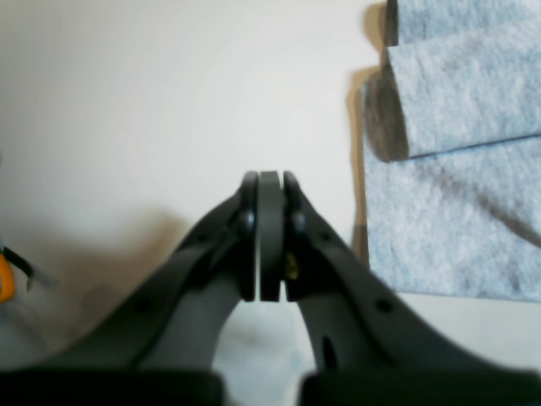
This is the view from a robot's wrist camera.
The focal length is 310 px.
The distance between the lens and the white table located at (127, 113) is 10.5 inches.
The distance between the lens and point (90, 154) is 11.1 inches.
The distance between the lens and point (523, 100) is 6.4 inches.
The distance between the lens and point (433, 297) is 7.7 inches.
The distance between the lens and point (0, 251) is 12.3 inches.
The distance between the lens and point (181, 228) is 10.0 inches.
The distance from the camera to point (482, 349) is 7.4 inches.
